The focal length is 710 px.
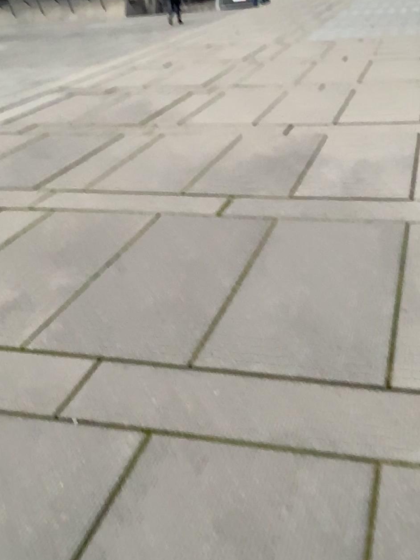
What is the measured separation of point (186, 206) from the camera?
460 cm

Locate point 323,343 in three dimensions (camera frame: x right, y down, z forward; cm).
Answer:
(46, 26, 288)

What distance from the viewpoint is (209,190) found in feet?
16.0

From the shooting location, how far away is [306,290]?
11.0 ft

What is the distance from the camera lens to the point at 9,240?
4252 millimetres

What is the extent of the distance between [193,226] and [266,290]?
3.34 ft

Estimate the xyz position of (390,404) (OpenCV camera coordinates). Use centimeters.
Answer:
(62, 43, 247)

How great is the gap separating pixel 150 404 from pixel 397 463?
35.0 inches

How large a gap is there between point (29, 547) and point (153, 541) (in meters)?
0.34

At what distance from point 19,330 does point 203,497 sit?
141cm

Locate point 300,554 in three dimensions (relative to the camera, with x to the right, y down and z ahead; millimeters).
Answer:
(237, 719, 1886)

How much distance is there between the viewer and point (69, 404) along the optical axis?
8.58ft

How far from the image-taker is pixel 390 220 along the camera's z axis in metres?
4.14

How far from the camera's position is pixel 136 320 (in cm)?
318

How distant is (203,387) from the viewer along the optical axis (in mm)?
2657

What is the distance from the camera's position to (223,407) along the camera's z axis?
2535mm
